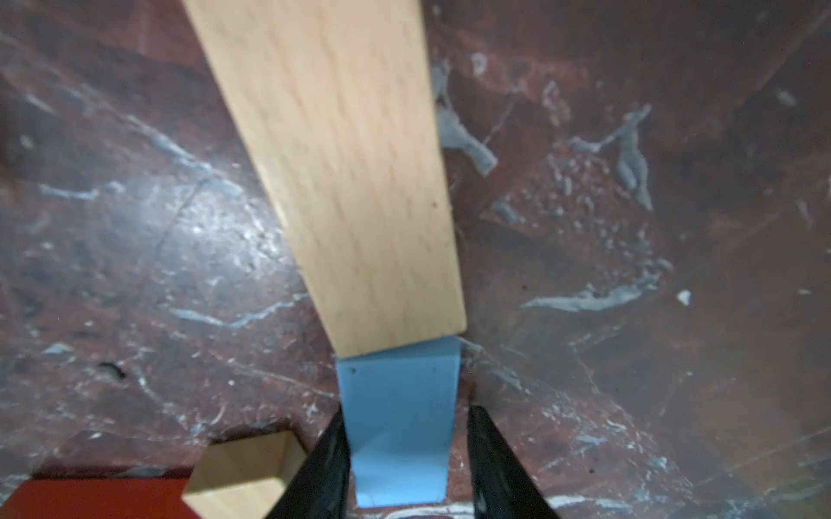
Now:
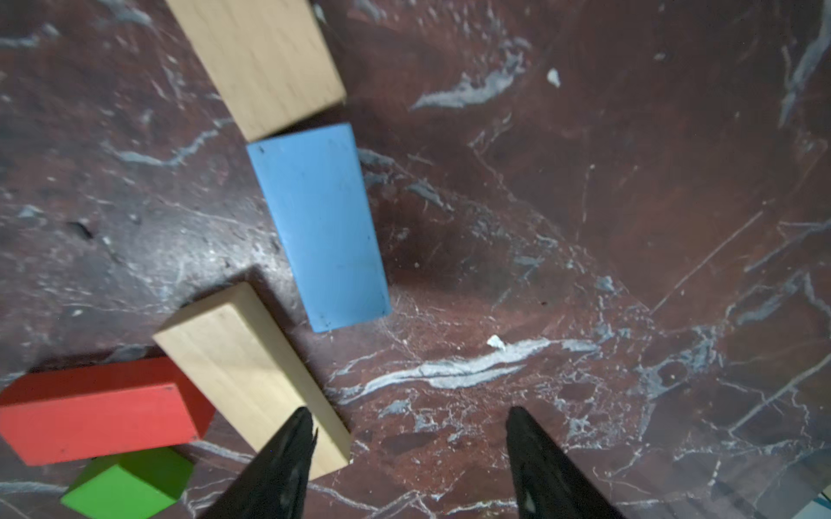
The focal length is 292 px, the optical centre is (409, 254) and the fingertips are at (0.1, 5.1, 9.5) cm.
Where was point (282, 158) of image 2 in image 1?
[375, 378]
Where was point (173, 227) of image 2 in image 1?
[220, 378]
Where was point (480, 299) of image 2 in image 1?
[529, 462]
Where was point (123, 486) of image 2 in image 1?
out of view
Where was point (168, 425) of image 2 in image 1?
out of view
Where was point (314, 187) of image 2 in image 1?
[401, 406]
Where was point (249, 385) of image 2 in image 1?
out of view
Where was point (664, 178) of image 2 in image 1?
[757, 389]
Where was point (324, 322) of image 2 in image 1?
[371, 500]
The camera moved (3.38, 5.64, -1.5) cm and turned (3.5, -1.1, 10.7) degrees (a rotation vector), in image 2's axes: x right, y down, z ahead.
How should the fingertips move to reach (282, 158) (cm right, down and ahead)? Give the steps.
Match in image 1: (375, 378)
Lens distortion: small
Corrected for the turn = (375, 378) rotated by (-3.5, 1.1, -10.7) degrees = (406, 403)
Shift in y = 403 − 158 = 245 px
Pixels from centre = 403 − 254 = 149 px
Depth = (focal length × move down − pixels from centre × move ahead) / shift = (292 × 5.64 − 149 × (-1.5)) / 245 = (1646.88 − (-223.5)) / 245 = 1870.38 / 245 = 7.6 cm
Right of the camera = (x − centre x) × depth / focal length = (282 − 409) × 7.6 / 292 = -3.3 cm
Down from the camera = (y − centre y) × depth / focal length = (158 − 254) × 7.6 / 292 = -2.5 cm
Offset = (right, down, depth) − fingertips = (-3.3, -2.5, 7.6) − (0.1, 5.1, 9.5) = (-3.4, -7.6, -1.9) cm
Between the fingers? no
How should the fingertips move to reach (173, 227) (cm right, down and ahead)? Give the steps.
Match in image 1: (220, 378)
Lens distortion: small
Corrected for the turn = (220, 378) rotated by (-3.5, 1.1, -10.7) degrees = (250, 432)
Shift in y = 432 − 227 = 205 px
Pixels from centre = 432 − 254 = 178 px
Depth = (focal length × move down − pixels from centre × move ahead) / shift = (292 × 5.64 − 178 × (-1.5)) / 205 = (1646.88 − (-267)) / 205 = 1913.88 / 205 = 9.3 cm
Right of the camera = (x − centre x) × depth / focal length = (173 − 409) × 9.3 / 292 = -7.5 cm
Down from the camera = (y − centre y) × depth / focal length = (227 − 254) × 9.3 / 292 = -0.9 cm
Offset = (right, down, depth) − fingertips = (-7.5, -0.9, 9.3) − (0.1, 5.1, 9.5) = (-7.6, -6.0, -0.2) cm
Between the fingers? no
